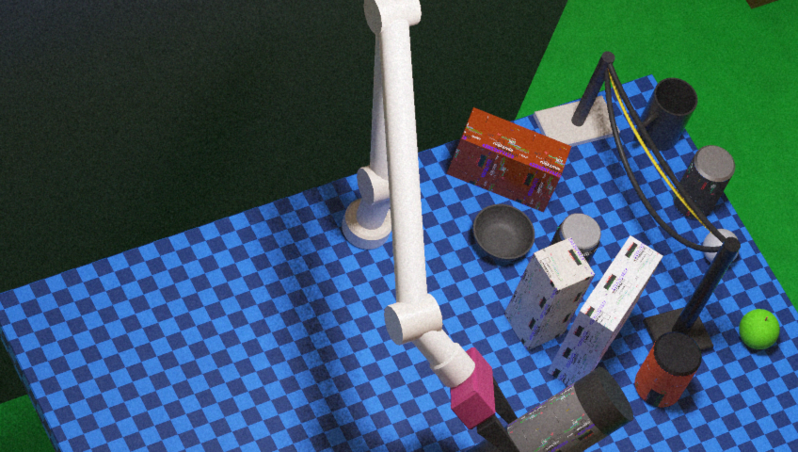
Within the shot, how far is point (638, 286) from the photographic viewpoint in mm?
4212

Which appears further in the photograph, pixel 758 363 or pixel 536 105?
pixel 536 105

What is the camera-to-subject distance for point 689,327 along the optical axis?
171.82 inches

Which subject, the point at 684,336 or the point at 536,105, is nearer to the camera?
the point at 684,336

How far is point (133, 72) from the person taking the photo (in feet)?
14.287

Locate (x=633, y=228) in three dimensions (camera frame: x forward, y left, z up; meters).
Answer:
(4.496, -0.364, -0.004)

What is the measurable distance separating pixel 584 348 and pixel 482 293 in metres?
0.220

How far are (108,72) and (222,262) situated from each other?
330 mm

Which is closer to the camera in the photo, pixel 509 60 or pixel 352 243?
pixel 352 243

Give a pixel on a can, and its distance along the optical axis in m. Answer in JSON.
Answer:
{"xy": [706, 179], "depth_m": 4.428}

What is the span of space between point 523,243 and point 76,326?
2.309 feet

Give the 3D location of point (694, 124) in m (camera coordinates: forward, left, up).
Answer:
(5.786, -0.589, 0.202)

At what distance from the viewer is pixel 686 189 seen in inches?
176.36

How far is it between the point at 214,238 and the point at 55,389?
35.5cm

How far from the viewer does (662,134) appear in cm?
454.0

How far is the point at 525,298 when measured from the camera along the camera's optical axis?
428.6cm

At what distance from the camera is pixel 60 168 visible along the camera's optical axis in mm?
4505

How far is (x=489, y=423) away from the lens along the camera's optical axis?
4002 mm
